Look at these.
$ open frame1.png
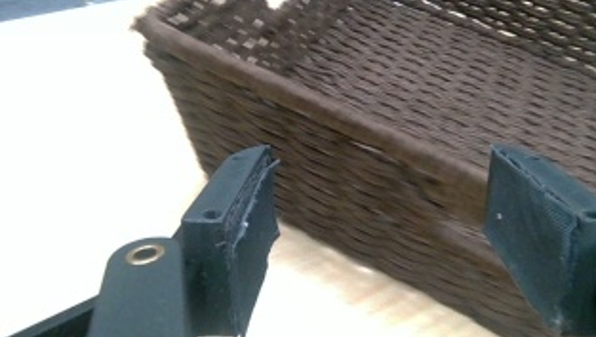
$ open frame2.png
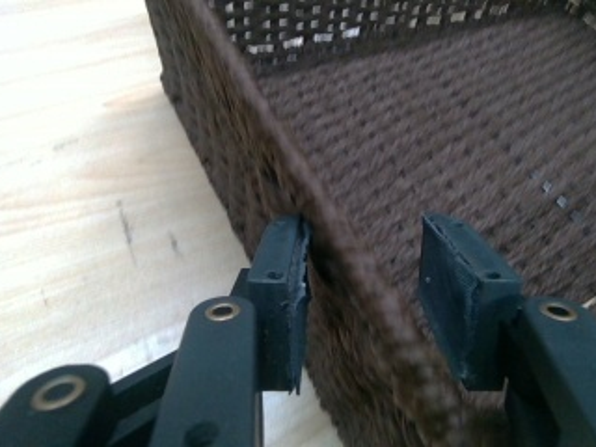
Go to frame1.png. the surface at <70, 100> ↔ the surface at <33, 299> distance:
15.1 cm
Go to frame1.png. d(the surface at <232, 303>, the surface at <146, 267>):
1.7 cm
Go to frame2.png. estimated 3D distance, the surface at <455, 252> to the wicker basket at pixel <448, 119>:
21.4 cm
